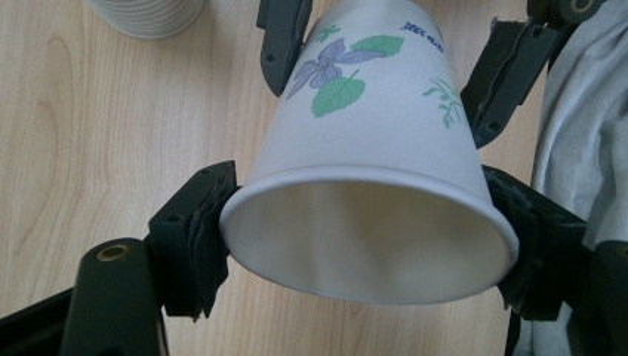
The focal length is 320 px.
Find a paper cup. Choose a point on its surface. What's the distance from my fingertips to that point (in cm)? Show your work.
Where the fingertips would meet: at (341, 199), depth ≈ 11.4 cm
Paper cup: at (363, 221), depth ≈ 9.8 cm
Ahead = object depth - fingertip depth = 9.8 - 11.4 = -1.6 cm
Right of the fingertips ≈ 0.5 cm
Down from the fingertips ≈ 0.6 cm
Straight-line distance = √(ahead² + right² + down²) = √((-1.6)² + 0.5² + 0.6²) = 1.8 cm
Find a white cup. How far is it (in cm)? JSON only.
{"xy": [148, 18], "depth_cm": 18.8}
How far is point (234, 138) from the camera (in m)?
0.220
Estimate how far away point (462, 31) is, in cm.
24.1
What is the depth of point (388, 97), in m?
0.064
